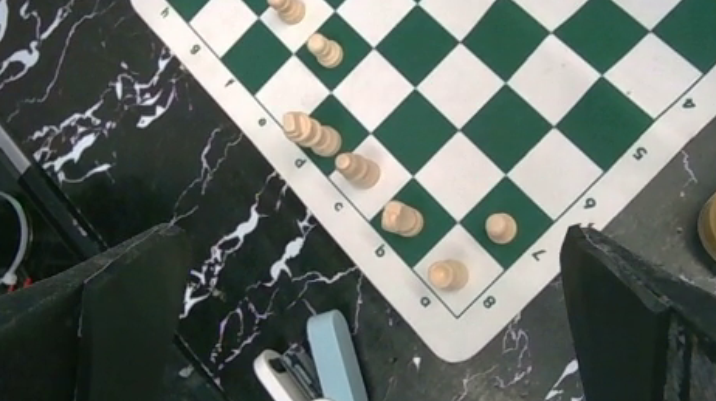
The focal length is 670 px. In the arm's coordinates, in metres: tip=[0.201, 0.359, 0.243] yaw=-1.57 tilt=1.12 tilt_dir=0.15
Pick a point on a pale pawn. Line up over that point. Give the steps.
Pale pawn: pixel (361, 171)
Where the gripper would land: (514, 282)
Gap right in the image: about -0.076 m
Gap up in the image: about 0.060 m
Image right, in the arm's axes = (cos(yaw), sin(yaw)) = (cos(-1.57), sin(-1.57)) = (0.001, -1.000)
Image up, in the arm's axes = (-sin(yaw), cos(yaw)) = (1.000, 0.001)
Move = gap right * image right + gap up * image up = -0.076 * (0.001, -1.000) + 0.060 * (1.000, 0.001) = (0.060, 0.076) m
Goal = tip + move = (0.201, 0.359) + (0.060, 0.076) = (0.261, 0.435) m
Length of the move = sqrt(0.060^2 + 0.076^2) = 0.097 m
Lined up before the move (within 0.02 m)? 0.097 >= 0.02, so no
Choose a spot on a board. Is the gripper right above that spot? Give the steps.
Board: pixel (552, 45)
Where the gripper would land: (514, 282)
Gap right in the image: about 0.028 m
Gap up in the image: about 0.128 m
Image right, in the arm's axes = (cos(yaw), sin(yaw)) = (cos(-1.57), sin(-1.57)) = (0.001, -1.000)
Image up, in the arm's axes = (-sin(yaw), cos(yaw)) = (1.000, 0.001)
Move = gap right * image right + gap up * image up = 0.028 * (0.001, -1.000) + 0.128 * (1.000, 0.001) = (0.128, -0.028) m
Goal = tip + move = (0.201, 0.359) + (0.128, -0.028) = (0.329, 0.331) m
Length of the move = sqrt(0.128^2 + (-0.028)^2) = 0.131 m
Lined up (within 0.02 m)? 0.131 >= 0.02, so no
